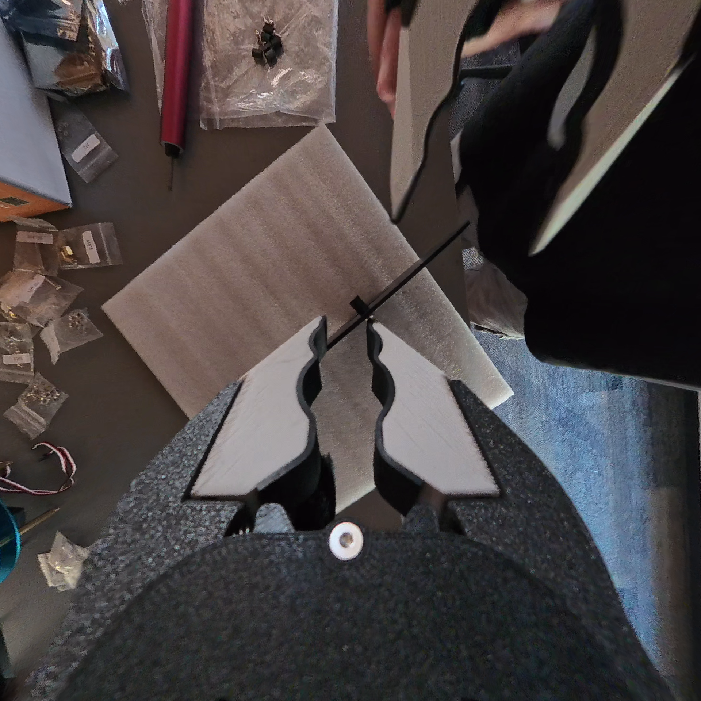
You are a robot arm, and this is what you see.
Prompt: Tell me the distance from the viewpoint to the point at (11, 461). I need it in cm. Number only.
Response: 32.1

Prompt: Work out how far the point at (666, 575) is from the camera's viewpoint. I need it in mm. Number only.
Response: 1424

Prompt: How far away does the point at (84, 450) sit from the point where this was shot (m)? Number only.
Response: 0.316

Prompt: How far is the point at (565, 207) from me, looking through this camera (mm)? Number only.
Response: 122

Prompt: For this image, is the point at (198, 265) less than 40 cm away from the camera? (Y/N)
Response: Y

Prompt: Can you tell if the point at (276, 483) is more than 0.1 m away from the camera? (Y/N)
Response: N

